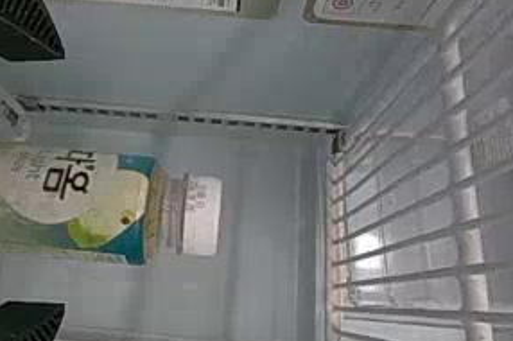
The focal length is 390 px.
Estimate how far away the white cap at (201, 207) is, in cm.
18.7
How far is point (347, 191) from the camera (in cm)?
29.4
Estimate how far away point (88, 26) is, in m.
0.235
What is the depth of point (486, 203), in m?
0.338
